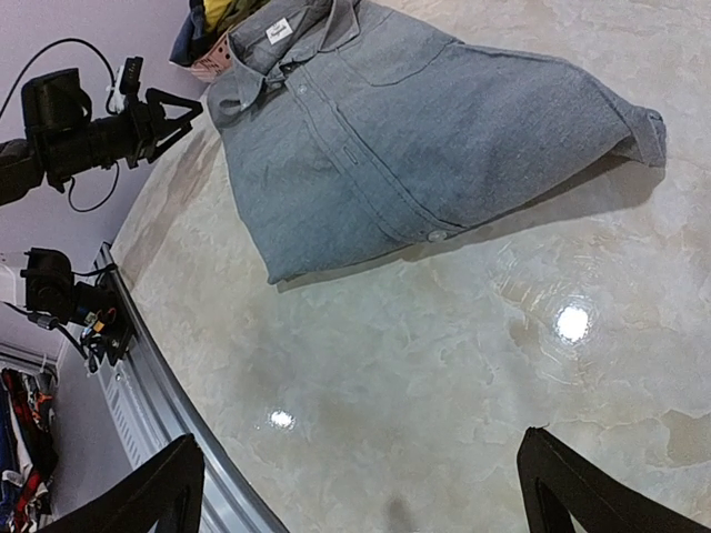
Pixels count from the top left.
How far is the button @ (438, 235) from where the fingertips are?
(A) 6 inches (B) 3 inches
(A)
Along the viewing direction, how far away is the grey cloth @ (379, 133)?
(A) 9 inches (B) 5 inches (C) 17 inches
(A)
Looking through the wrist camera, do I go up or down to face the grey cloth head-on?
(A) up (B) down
(A)
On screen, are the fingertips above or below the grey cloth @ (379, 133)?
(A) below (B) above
(A)
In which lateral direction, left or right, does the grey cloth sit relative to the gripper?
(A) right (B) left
(A)
